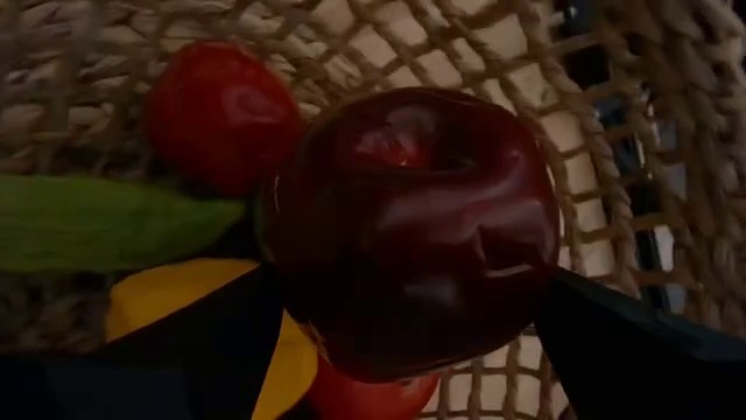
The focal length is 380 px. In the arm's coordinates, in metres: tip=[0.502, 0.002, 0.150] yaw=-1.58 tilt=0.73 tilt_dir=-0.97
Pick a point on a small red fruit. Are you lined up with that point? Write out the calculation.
Small red fruit: at (220, 111)
Going straight down, the gripper lands at: (410, 279)
Error right in the picture ~ -0.036 m
Error up in the picture ~ 0.061 m
Picture right, in the arm's axes = (cos(yaw), sin(yaw)) = (cos(-1.58), sin(-1.58)) = (-0.009, -1.000)
Picture up, in the arm's axes = (-sin(yaw), cos(yaw)) = (1.000, -0.009)
Move = error right * picture right + error up * picture up = -0.036 * (-0.009, -1.000) + 0.061 * (1.000, -0.009) = (0.061, 0.035) m
Target = tip + move = (0.502, 0.002) + (0.061, 0.035) = (0.563, 0.037) m
Length of the move = sqrt(0.061**2 + 0.035**2) = 0.070 m
Lined up (within 0.02 m)? 0.070 >= 0.02, so no
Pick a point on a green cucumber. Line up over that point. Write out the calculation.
Green cucumber: at (100, 222)
Going straight down, the gripper lands at: (410, 279)
Error right in the picture ~ -0.073 m
Error up in the picture ~ 0.017 m
Picture right, in the arm's axes = (cos(yaw), sin(yaw)) = (cos(-1.58), sin(-1.58)) = (-0.009, -1.000)
Picture up, in the arm's axes = (-sin(yaw), cos(yaw)) = (1.000, -0.009)
Move = error right * picture right + error up * picture up = -0.073 * (-0.009, -1.000) + 0.017 * (1.000, -0.009) = (0.018, 0.073) m
Target = tip + move = (0.502, 0.002) + (0.018, 0.073) = (0.520, 0.075) m
Length of the move = sqrt(0.018**2 + 0.073**2) = 0.075 m
Lined up already (within 0.02 m)? 0.075 >= 0.02, so no
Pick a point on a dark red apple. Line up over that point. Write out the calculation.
Dark red apple: at (407, 228)
Going straight down, the gripper lands at: (410, 279)
Error right in the picture ~ -0.023 m
Error up in the picture ~ 0.014 m
Picture right, in the arm's axes = (cos(yaw), sin(yaw)) = (cos(-1.58), sin(-1.58)) = (-0.009, -1.000)
Picture up, in the arm's axes = (-sin(yaw), cos(yaw)) = (1.000, -0.009)
Move = error right * picture right + error up * picture up = -0.023 * (-0.009, -1.000) + 0.014 * (1.000, -0.009) = (0.014, 0.023) m
Target = tip + move = (0.502, 0.002) + (0.014, 0.023) = (0.516, 0.025) m
Length of the move = sqrt(0.014**2 + 0.023**2) = 0.027 m
Lined up already (within 0.02 m)? 0.027 >= 0.02, so no
